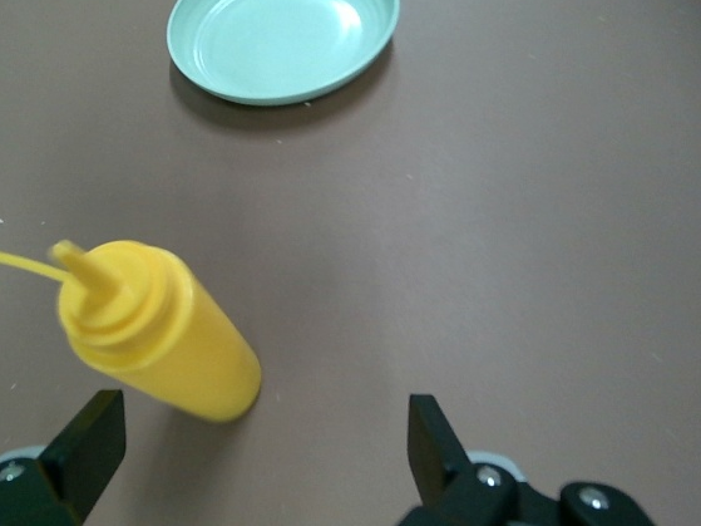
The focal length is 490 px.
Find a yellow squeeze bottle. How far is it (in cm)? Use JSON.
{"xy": [139, 318], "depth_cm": 16.6}
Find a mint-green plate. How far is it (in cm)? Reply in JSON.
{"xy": [287, 20], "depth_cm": 43.7}
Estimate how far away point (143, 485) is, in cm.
27.2
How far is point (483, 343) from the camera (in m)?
0.284
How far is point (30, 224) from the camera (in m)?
0.373
